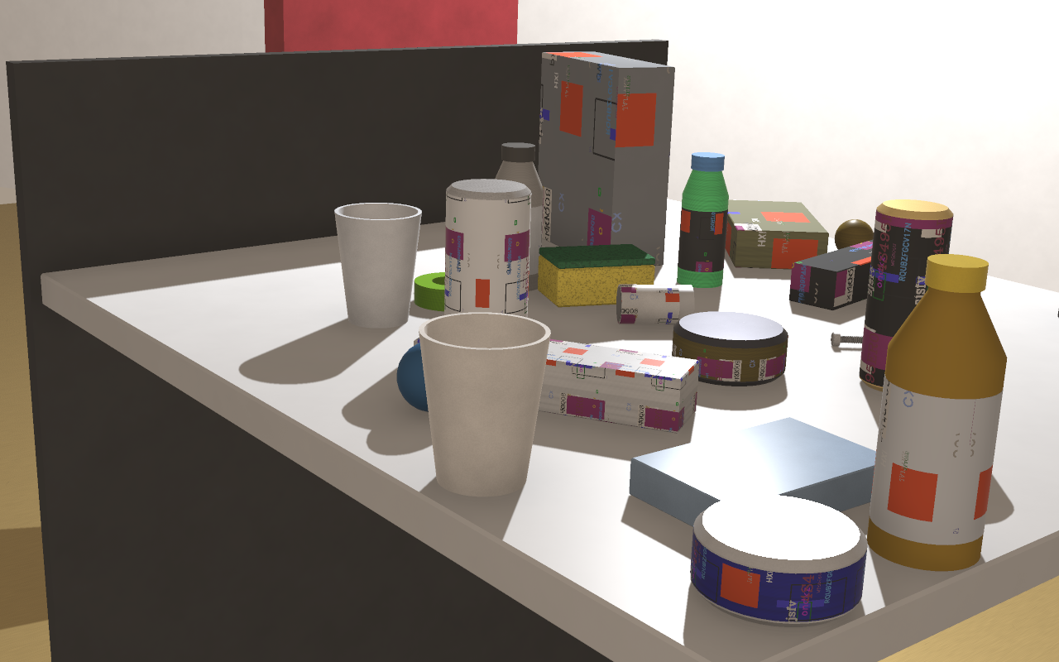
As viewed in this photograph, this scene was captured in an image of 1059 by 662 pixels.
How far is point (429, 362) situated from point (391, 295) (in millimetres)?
337

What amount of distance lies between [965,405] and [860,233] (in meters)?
0.716

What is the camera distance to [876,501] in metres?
0.729

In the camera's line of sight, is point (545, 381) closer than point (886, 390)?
No

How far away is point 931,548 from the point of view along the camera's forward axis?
71.0cm

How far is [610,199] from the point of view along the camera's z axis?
1306mm

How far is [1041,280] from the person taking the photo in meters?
3.772

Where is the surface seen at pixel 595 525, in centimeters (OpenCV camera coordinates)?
(3.6, 10.7, 75.4)

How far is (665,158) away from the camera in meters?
1.316

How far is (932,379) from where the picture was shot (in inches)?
27.06

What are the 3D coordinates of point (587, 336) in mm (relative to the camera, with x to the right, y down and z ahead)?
(46, 4, 1105)

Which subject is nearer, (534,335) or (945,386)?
(945,386)

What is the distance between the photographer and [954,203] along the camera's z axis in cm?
381.9

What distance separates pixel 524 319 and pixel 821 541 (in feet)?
0.772

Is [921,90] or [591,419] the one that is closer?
[591,419]

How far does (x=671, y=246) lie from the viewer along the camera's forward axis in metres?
1.432

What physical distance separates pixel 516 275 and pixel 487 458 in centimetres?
30.3
